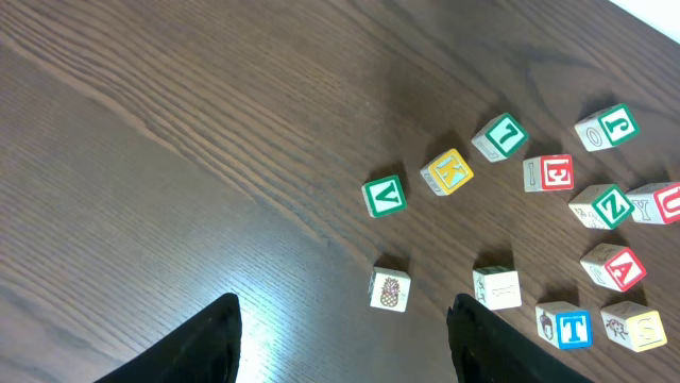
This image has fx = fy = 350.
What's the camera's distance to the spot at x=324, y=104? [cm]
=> Roughly 32.8 centimetres
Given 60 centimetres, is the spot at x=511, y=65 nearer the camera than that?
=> Yes
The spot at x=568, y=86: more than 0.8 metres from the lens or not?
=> No
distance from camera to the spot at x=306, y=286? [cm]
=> Roughly 32.1 centimetres
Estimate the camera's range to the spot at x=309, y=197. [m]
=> Roughly 0.324 metres
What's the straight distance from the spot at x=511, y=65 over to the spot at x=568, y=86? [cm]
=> Roughly 6.0 centimetres
